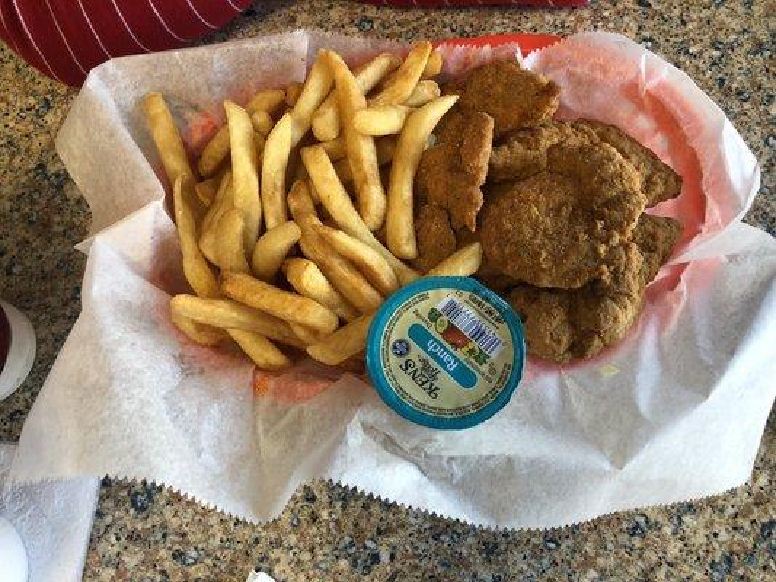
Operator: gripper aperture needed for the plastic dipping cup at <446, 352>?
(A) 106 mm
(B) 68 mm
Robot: (B) 68 mm
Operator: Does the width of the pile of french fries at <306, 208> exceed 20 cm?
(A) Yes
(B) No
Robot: (B) No
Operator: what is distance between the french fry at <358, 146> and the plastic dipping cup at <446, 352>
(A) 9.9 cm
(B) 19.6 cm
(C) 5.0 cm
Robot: (A) 9.9 cm
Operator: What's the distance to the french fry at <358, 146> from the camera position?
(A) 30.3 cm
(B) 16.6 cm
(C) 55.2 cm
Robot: (C) 55.2 cm
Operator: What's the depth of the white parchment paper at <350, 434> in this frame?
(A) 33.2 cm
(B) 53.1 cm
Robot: (B) 53.1 cm
